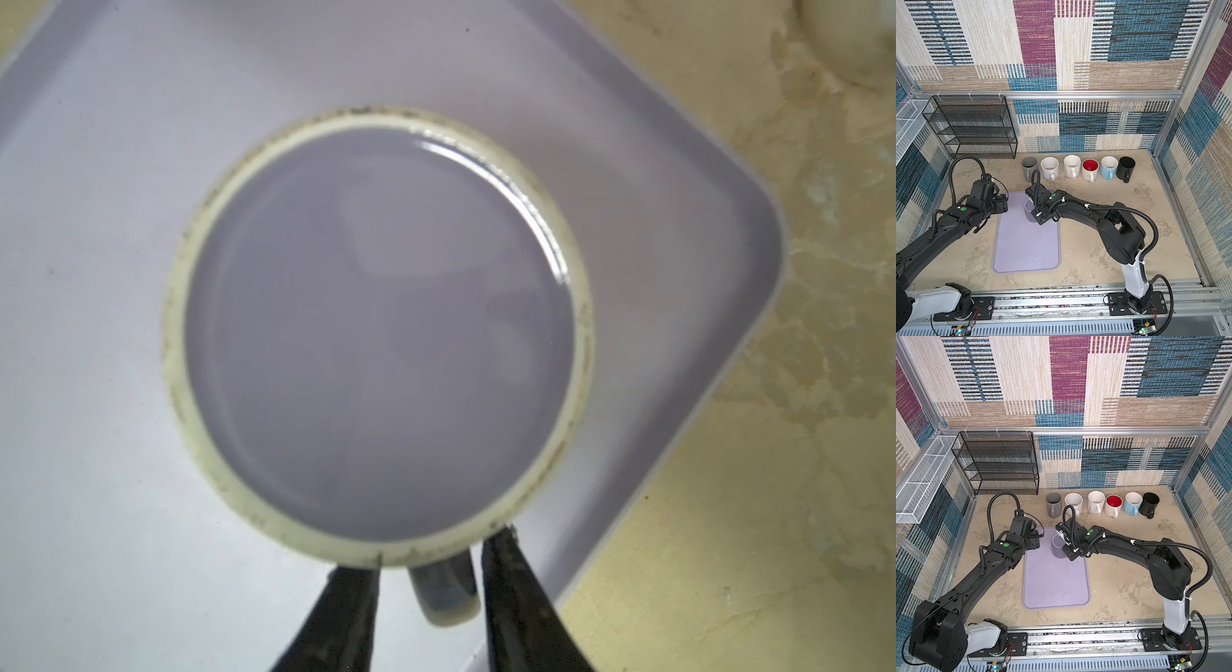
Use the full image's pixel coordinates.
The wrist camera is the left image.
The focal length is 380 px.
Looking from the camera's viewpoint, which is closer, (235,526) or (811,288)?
(235,526)

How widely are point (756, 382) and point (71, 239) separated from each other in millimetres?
280

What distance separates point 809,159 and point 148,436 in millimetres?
290

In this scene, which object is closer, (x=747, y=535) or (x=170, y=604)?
(x=170, y=604)

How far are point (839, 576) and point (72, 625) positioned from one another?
314 millimetres

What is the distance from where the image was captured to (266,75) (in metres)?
0.142

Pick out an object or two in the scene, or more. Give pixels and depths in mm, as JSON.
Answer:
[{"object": "lilac plastic tray", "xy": [47, 204], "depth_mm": 136}]

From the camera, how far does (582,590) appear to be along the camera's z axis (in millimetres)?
161

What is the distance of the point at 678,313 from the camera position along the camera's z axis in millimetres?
159

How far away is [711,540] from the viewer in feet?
0.542

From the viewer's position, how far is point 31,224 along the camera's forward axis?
5.33 inches

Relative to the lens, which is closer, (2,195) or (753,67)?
(2,195)

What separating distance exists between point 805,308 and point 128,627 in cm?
30.0

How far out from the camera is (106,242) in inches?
5.44

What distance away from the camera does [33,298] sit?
0.136 meters

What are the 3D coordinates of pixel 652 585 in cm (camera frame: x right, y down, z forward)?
(8.5, 9.8, 16.3)

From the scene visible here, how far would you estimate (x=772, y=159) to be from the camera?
0.165 m

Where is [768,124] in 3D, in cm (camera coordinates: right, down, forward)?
(13.5, -8.4, 16.4)
